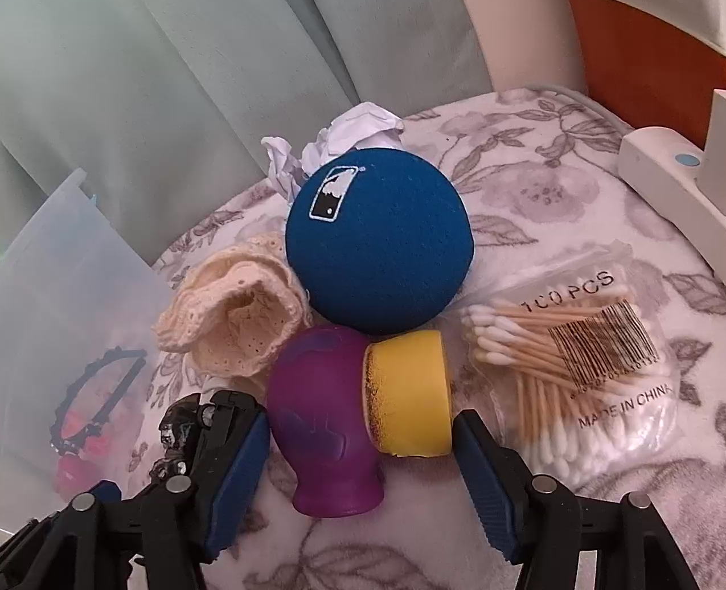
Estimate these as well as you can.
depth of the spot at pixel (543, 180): 18.5 cm
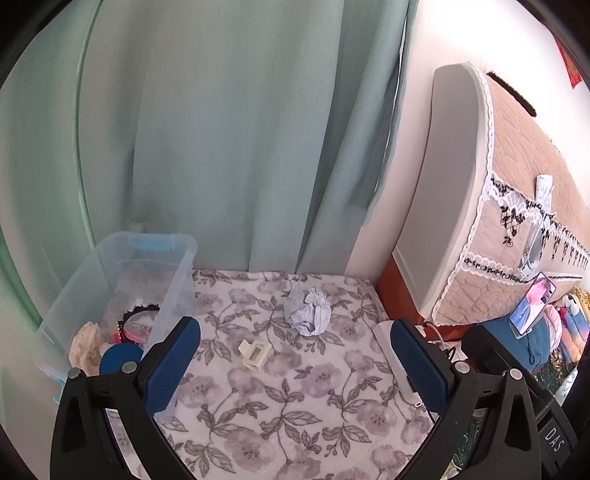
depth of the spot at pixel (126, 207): 36.7 cm
